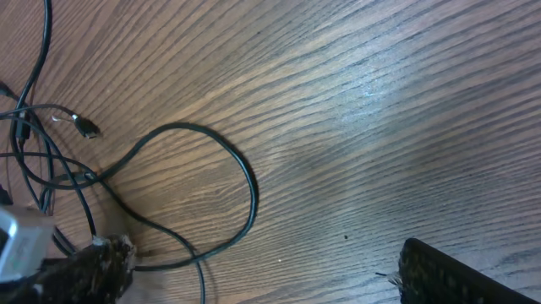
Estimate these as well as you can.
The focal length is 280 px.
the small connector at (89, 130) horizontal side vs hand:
Left.
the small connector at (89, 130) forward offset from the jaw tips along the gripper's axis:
18.5 cm.
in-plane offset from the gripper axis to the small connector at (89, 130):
18.2 cm left, 2.4 cm down.
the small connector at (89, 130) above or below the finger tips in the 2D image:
Above.
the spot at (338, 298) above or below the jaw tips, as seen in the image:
Below.
